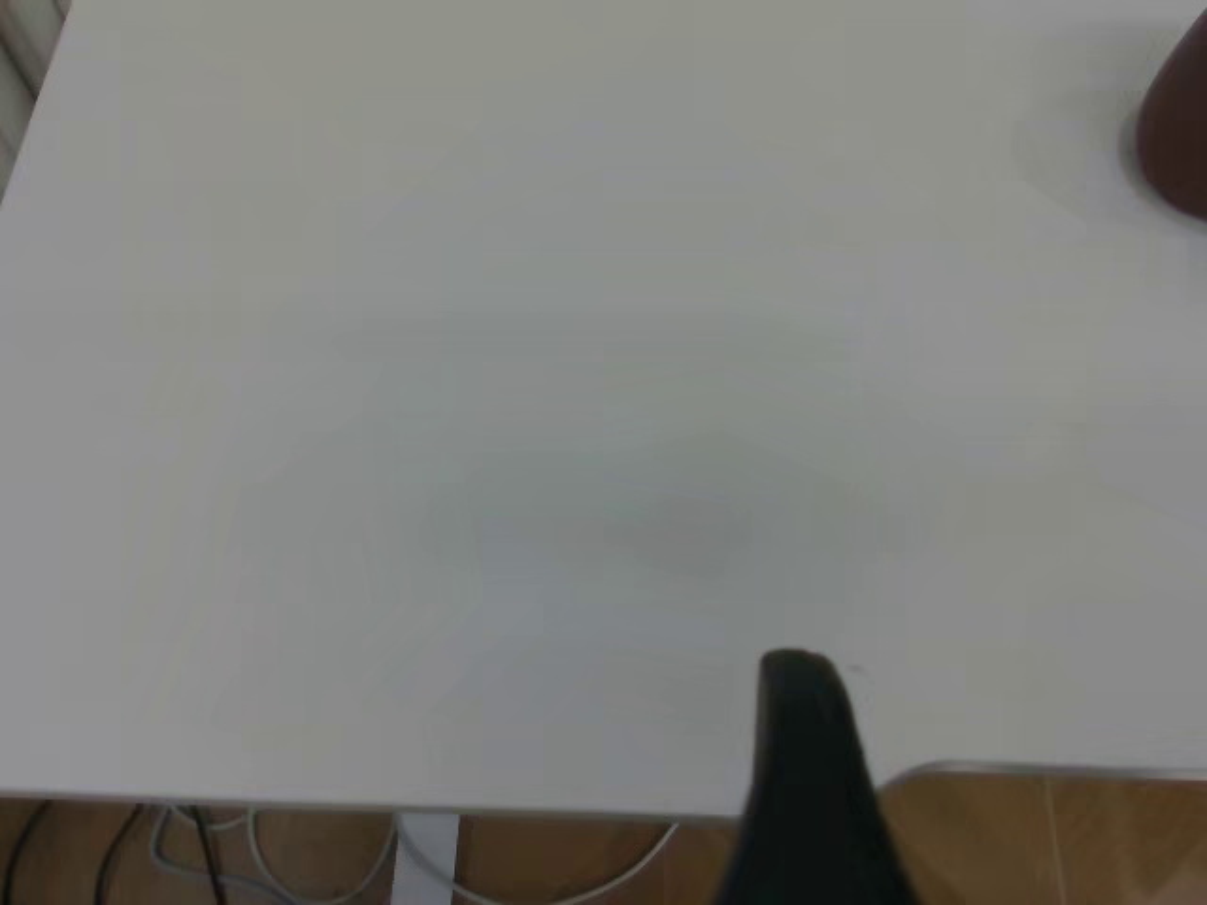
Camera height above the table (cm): 46.6
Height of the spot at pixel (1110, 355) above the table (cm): 0.0
